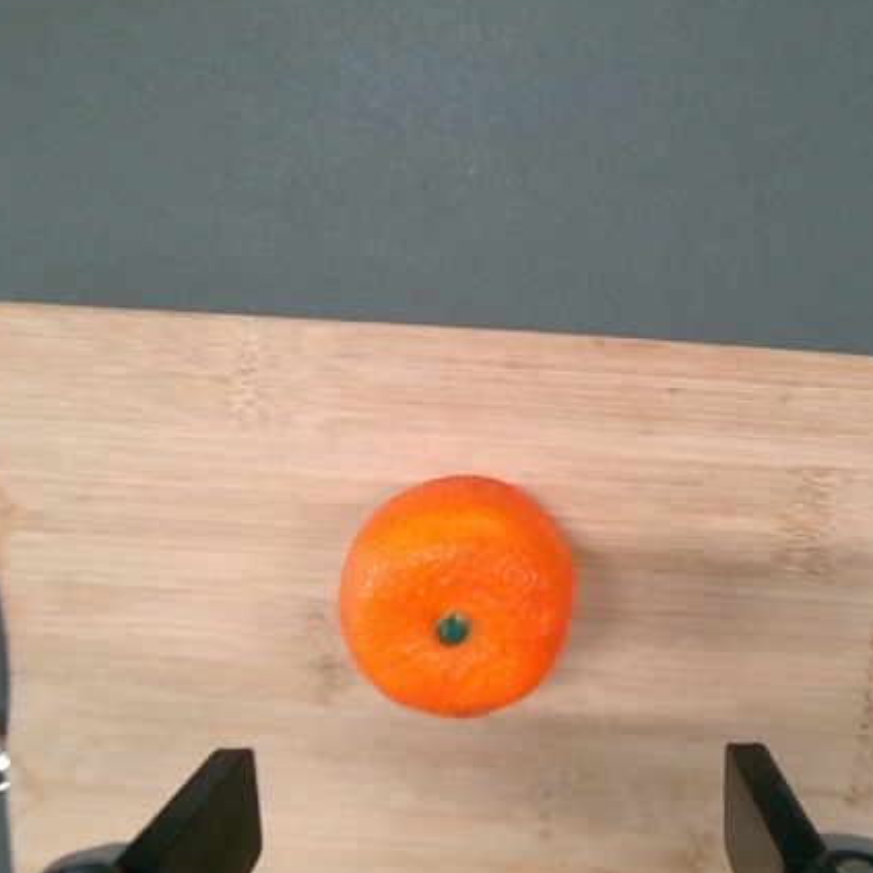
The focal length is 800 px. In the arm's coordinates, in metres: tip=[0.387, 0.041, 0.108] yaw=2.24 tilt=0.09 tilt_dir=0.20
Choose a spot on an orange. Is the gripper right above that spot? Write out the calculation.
Orange: at (459, 574)
Going straight down, the gripper lands at: (514, 695)
Error right in the picture ≈ -0.013 m
Error up in the picture ≈ 0.035 m
Picture right, in the arm's axes = (cos(yaw), sin(yaw)) = (cos(2.24), sin(2.24)) = (-0.620, 0.784)
Picture up, in the arm's axes = (-sin(yaw), cos(yaw)) = (-0.784, -0.620)
Move = error right × picture right + error up × picture up = -0.013 × (-0.620, 0.784) + 0.035 × (-0.784, -0.620) = (-0.019, -0.032) m
New position = tip + move = (0.387, 0.041) + (-0.019, -0.032) = (0.368, 0.009) m
Length of the move = √((-0.019)² + (-0.032)²) = 0.037 m
Lined up (within 0.02 m)? 0.037 ≥ 0.02, so no
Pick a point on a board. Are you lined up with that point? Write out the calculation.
Board: at (770, 512)
Going straight down, the gripper lands at: (514, 695)
Error right in the picture ≈ 0.079 m
Error up in the picture ≈ 0.040 m
Picture right, in the arm's axes = (cos(yaw), sin(yaw)) = (cos(2.24), sin(2.24)) = (-0.620, 0.784)
Picture up, in the arm's axes = (-sin(yaw), cos(yaw)) = (-0.784, -0.620)
Move = error right × picture right + error up × picture up = 0.079 × (-0.620, 0.784) + 0.040 × (-0.784, -0.620) = (-0.080, 0.037) m
New position = tip + move = (0.387, 0.041) + (-0.080, 0.037) = (0.307, 0.078) m
Length of the move = √((-0.080)² + 0.037²) = 0.088 m
Lined up (within 0.02 m)? 0.088 ≥ 0.02, so no
